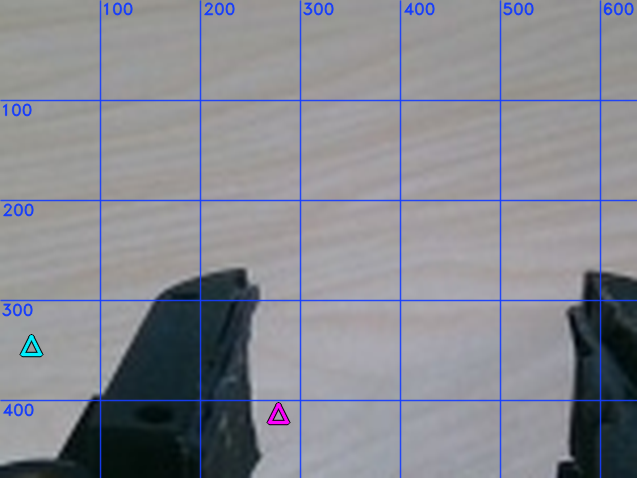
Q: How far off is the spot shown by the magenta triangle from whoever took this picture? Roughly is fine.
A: approximately 200 mm
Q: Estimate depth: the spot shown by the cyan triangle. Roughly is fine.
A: approximately 207 mm
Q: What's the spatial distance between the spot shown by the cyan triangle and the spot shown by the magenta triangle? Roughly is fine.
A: approximately 59 mm
